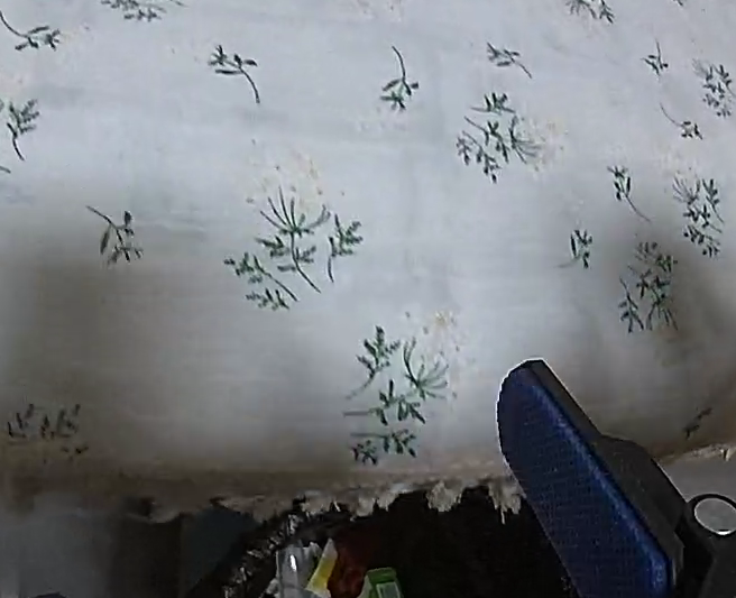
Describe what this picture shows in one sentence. A blue-padded gripper finger is near the frayed edge of a white cloth printed with green sprigs, with a dark area holding a few colorful items below it.
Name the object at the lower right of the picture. a blue and black gripper finger
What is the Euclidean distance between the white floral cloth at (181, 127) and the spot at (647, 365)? 20.3 cm
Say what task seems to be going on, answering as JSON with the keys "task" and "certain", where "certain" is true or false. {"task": "possibly moving small items to or from the dark area beside a floral-covered surface", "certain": false}
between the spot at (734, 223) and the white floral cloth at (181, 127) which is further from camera the spot at (734, 223)
